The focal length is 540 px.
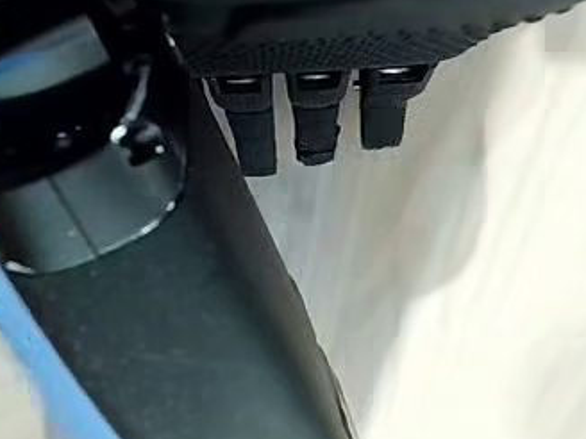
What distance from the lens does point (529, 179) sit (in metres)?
0.178

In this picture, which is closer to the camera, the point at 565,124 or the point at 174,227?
the point at 174,227

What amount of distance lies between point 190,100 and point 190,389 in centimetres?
3.6

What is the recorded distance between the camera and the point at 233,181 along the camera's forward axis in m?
0.067

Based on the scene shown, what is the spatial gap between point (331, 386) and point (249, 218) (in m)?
0.031

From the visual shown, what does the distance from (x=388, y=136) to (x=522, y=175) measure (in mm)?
67

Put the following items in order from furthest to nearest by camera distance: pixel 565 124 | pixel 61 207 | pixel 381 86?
pixel 565 124, pixel 381 86, pixel 61 207

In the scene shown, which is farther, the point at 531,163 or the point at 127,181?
the point at 531,163

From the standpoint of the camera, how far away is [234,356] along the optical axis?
67mm

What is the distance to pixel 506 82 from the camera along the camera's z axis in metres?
0.171

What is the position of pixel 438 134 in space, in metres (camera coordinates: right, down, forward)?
(0.048, -0.028, 0.183)

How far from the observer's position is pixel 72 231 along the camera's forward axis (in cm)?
5.5

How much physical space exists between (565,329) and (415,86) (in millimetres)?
125

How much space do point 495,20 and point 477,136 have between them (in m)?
0.118

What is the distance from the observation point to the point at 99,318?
61 millimetres

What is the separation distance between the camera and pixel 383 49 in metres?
0.070

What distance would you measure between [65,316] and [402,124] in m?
0.096

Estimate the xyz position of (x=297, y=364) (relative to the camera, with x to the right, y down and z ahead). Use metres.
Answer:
(0.000, 0.020, 0.073)

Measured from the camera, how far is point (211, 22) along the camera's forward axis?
0.200 feet

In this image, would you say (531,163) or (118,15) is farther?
(531,163)

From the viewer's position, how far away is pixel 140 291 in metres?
0.060

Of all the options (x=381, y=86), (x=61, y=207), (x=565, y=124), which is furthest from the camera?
(x=565, y=124)

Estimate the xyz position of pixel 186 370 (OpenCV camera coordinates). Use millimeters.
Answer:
(-13, 19, 66)
